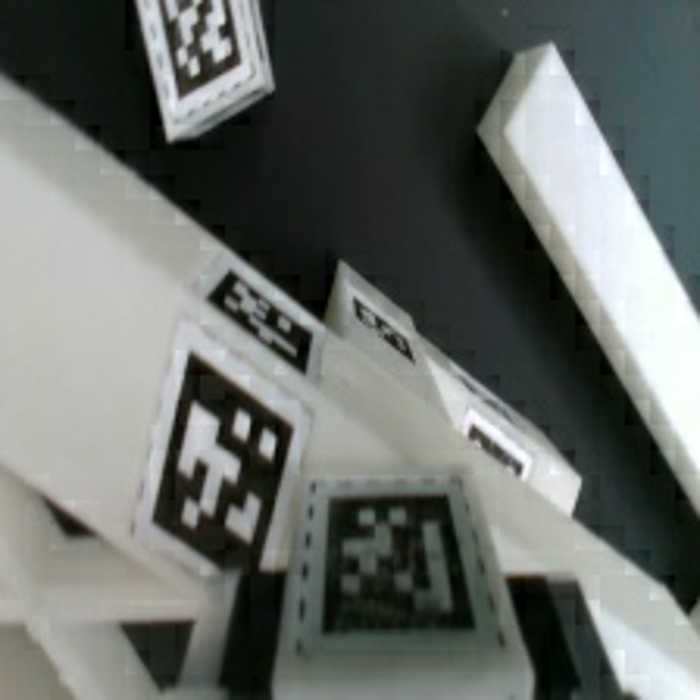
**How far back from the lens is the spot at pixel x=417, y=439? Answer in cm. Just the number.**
10

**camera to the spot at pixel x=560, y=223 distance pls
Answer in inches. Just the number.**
6

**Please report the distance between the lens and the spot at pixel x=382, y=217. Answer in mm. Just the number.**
184

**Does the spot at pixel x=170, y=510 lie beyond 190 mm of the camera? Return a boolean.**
false

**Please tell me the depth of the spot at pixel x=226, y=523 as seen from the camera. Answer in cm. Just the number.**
9

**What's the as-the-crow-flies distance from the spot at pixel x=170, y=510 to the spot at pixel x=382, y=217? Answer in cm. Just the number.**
11

